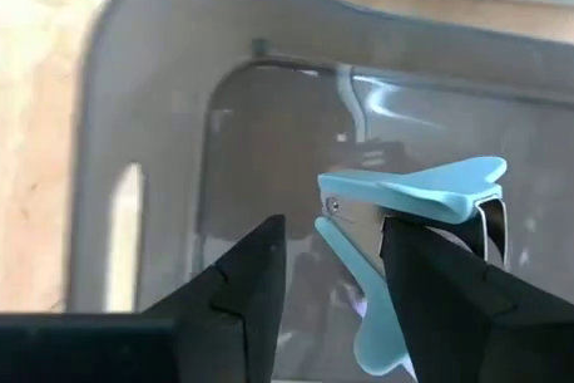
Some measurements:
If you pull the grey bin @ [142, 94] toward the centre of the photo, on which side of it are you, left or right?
right
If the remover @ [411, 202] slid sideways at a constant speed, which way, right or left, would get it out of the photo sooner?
right
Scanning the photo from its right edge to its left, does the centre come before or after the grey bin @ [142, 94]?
before
